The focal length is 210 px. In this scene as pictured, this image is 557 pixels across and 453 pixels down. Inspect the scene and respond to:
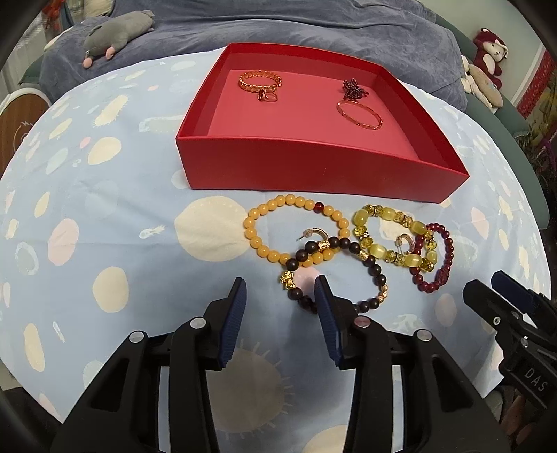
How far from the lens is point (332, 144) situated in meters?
0.118

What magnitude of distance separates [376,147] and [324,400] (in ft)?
0.758

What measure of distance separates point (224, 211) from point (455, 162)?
21.9cm

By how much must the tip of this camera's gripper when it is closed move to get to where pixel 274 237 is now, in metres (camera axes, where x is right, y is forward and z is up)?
(-0.003, 0.012, 0.027)

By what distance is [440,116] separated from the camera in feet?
0.997

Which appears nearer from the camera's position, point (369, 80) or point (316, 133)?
point (316, 133)

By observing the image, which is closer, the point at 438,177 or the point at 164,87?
the point at 438,177

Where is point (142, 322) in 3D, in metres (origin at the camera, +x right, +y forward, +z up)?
(-0.086, 0.105, -0.061)

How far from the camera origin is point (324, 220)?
0.502 ft

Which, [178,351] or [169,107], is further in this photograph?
[169,107]

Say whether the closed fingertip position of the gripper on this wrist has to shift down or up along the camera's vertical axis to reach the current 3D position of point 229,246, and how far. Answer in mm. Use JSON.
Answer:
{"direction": "up", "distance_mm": 22}

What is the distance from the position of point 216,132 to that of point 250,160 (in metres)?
0.082

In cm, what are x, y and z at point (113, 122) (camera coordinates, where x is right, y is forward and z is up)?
(-20.8, 18.5, 13.1)

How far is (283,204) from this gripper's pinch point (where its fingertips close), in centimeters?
5.5

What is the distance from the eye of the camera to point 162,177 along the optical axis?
154mm

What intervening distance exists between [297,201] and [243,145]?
0.058 m

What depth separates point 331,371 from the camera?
0.106 m

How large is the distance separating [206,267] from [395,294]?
13.3 cm

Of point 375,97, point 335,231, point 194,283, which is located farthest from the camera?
point 375,97

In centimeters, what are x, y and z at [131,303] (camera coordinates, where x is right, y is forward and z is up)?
(-9.7, 10.9, -5.0)

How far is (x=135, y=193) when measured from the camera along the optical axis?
0.474 feet

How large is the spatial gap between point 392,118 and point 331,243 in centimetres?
23.2

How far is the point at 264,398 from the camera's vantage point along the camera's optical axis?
95mm

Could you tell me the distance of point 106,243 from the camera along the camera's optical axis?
123 mm

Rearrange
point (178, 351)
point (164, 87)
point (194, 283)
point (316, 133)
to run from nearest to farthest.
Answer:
point (178, 351) < point (194, 283) < point (316, 133) < point (164, 87)

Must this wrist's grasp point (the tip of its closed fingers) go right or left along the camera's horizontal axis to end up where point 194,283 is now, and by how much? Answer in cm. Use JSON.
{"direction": "left", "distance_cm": 5.2}

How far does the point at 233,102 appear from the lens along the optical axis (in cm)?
21.0
